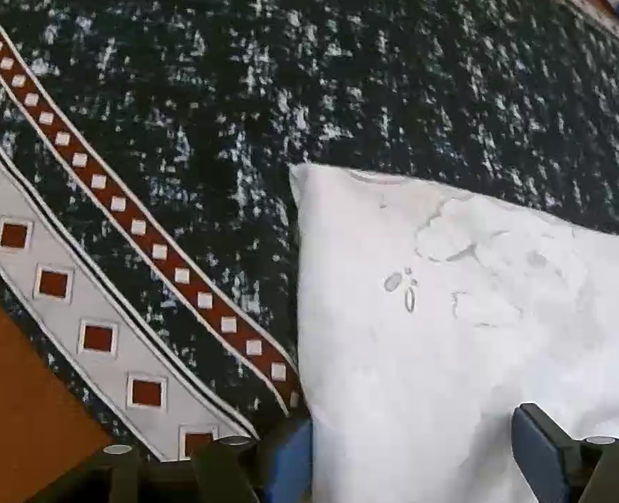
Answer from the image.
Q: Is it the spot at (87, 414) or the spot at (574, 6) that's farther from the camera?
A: the spot at (574, 6)
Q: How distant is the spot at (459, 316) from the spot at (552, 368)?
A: 0.038m
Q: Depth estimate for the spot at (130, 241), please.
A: 0.160m
